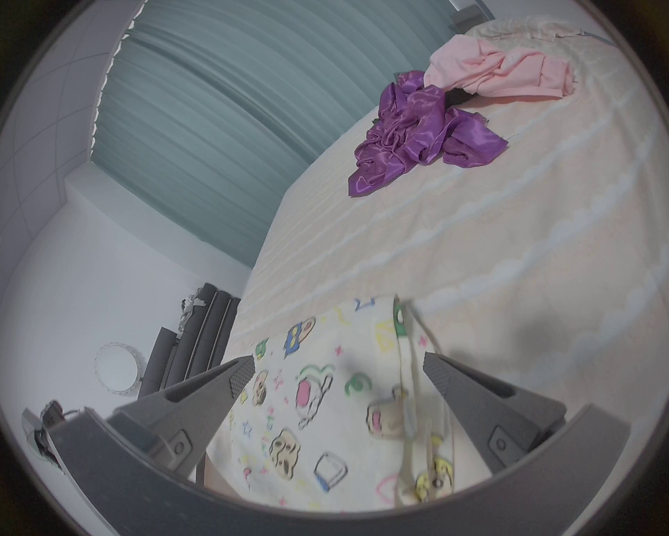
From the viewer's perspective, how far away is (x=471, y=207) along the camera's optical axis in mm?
153

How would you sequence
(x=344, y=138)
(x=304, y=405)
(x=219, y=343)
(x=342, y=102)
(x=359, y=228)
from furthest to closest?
1. (x=219, y=343)
2. (x=342, y=102)
3. (x=344, y=138)
4. (x=359, y=228)
5. (x=304, y=405)

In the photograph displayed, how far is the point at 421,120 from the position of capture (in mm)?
238

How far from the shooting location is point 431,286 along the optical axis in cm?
15.0

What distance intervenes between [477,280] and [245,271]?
2388mm

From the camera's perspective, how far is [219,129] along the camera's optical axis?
107.1 cm

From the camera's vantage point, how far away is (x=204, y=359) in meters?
1.337

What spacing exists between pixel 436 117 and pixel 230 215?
1.964m

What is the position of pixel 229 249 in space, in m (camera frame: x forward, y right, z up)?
(2.024, -1.292, 0.223)

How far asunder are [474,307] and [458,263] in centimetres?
4.3

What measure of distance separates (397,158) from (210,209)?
198.1 cm

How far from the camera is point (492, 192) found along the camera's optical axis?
140mm

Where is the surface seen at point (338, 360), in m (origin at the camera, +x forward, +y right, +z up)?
(0.134, 0.003, -0.073)

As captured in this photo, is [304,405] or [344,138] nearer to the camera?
[304,405]

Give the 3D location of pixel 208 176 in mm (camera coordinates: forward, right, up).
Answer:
(1357, -1168, 846)

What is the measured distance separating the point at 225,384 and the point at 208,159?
6.162ft

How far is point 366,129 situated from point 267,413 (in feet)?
2.917

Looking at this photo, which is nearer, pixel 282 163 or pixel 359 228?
pixel 359 228

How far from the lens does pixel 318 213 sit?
1.523 feet

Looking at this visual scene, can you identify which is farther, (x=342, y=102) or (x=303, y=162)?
(x=303, y=162)

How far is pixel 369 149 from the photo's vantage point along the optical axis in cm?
38.9

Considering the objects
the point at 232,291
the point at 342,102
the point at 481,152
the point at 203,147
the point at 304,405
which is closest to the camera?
the point at 304,405

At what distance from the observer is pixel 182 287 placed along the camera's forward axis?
5.636ft
